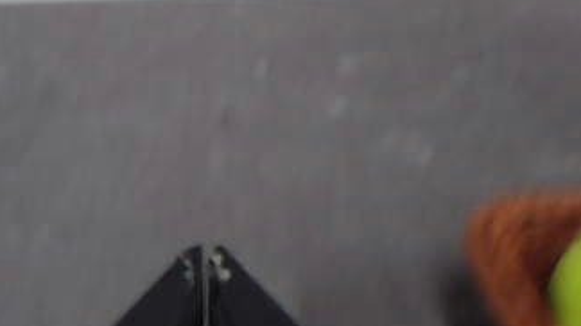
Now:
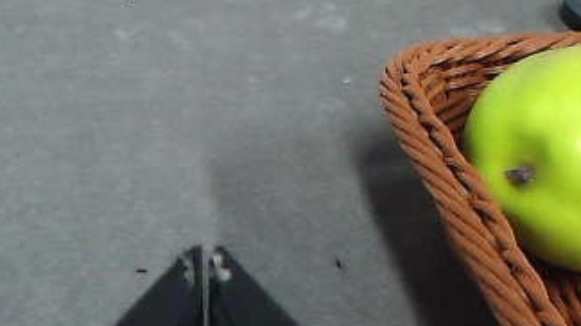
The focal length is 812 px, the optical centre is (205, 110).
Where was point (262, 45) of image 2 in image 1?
[349, 175]
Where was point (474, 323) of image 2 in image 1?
out of view
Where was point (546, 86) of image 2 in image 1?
out of view
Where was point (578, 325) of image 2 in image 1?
out of view
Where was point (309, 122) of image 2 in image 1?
[394, 256]
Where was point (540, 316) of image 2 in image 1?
out of view
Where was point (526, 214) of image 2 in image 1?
out of view
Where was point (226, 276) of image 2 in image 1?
on the gripper
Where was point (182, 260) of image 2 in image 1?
on the gripper
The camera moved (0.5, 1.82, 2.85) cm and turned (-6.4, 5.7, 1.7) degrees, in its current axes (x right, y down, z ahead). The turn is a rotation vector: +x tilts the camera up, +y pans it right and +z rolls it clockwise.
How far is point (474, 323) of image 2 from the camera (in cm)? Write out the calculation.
Same point in image 1: out of view, so can't triangulate
Estimated depth ≈ 27.9 cm
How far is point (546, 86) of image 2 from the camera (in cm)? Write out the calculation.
Same point in image 1: out of view, so can't triangulate
Estimated depth ≈ 25.1 cm
